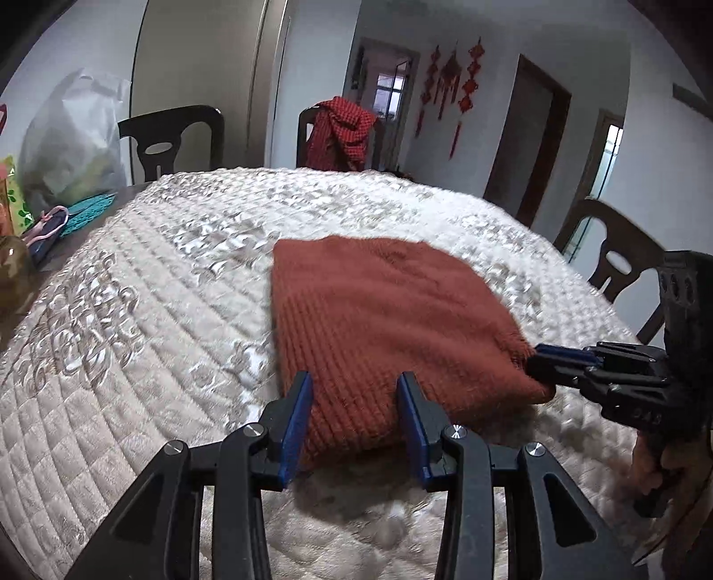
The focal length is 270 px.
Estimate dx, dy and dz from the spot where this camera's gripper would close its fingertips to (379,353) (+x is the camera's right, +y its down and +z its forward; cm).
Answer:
(1.4, -1.1, 1.2)

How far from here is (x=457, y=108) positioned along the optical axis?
2.07 meters

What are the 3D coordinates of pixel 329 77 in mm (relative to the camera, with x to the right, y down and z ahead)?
(-155, -1542, 1375)

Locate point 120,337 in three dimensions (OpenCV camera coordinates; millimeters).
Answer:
(-183, 24, 159)

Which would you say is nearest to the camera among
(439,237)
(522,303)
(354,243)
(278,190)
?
(354,243)

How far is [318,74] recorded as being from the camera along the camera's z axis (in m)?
1.33

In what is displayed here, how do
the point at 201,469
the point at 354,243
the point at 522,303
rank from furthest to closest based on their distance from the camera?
the point at 522,303, the point at 354,243, the point at 201,469

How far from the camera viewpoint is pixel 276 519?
0.332ft

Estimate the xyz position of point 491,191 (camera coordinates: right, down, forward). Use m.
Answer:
(1.377, -1.140, 2.302)

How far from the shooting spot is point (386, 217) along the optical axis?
0.41m

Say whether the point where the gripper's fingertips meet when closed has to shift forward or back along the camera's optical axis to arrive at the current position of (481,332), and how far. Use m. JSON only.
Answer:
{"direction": "forward", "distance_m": 0.040}

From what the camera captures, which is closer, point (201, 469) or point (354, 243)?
point (201, 469)

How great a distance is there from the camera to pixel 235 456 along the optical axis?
0.07 meters

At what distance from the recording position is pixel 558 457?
13.9 cm

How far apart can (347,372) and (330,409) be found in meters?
0.02

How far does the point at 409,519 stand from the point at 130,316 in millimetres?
249

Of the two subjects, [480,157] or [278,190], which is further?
[480,157]

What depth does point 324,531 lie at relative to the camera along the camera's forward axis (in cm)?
10.1

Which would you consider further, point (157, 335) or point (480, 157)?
point (480, 157)

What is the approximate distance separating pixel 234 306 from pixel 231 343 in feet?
0.13

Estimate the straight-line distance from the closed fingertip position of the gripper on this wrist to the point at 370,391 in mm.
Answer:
12

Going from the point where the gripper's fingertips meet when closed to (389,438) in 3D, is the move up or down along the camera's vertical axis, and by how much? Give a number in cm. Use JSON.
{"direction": "down", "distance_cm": 2.4}

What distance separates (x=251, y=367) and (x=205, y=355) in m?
0.04

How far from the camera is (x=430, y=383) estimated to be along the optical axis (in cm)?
13.2

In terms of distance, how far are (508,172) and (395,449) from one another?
3128 mm

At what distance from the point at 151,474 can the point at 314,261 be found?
19.6 cm

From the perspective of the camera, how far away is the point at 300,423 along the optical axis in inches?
3.66
